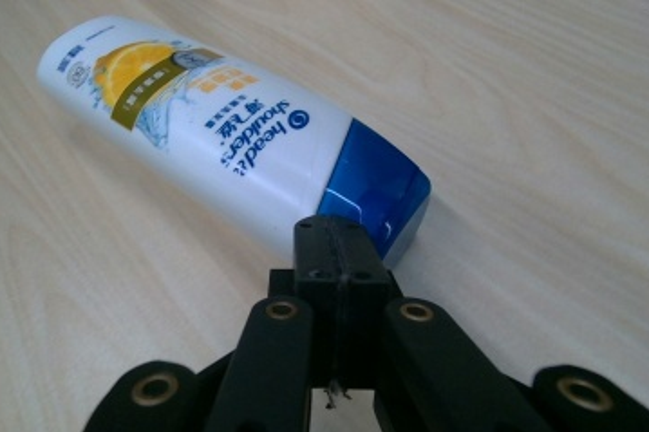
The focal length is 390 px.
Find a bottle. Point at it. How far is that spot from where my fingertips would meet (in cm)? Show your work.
Where the fingertips would meet: at (317, 247), depth: about 11.2 cm
Bottle: at (257, 147), depth: about 12.3 cm
Forward = object depth - fingertip depth = 12.3 - 11.2 = 1.1 cm
Right of the fingertips: about -1.8 cm
Down from the fingertips: about -3.0 cm
Straight-line distance = sqrt(forward^2 + right^2 + down^2) = sqrt(1.1^2 + (-1.8)^2 + (-3.0)^2) = 3.7 cm
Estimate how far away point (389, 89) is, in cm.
17.2
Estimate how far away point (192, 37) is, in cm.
21.1
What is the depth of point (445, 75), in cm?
17.1
